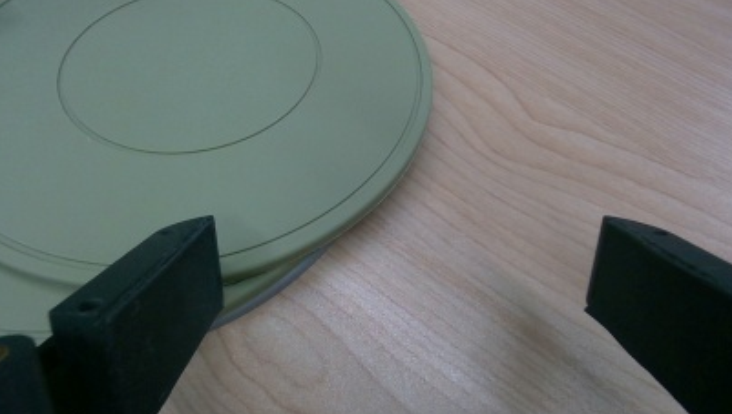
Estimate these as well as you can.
### So is the point at [406, 148] further from the camera than 6.8 inches, would you say?
a. Yes b. No
b

### Is the distance from the camera to the point at [26, 185] smaller than the distance from the camera to the point at [488, 113]?
a. No b. Yes
b

### What distance separates the point at [667, 41] from the camera?
a. 7.1 inches b. 14.3 inches
a

### does the point at [528, 165] exceed 11 inches in distance from the camera
a. No b. Yes
a

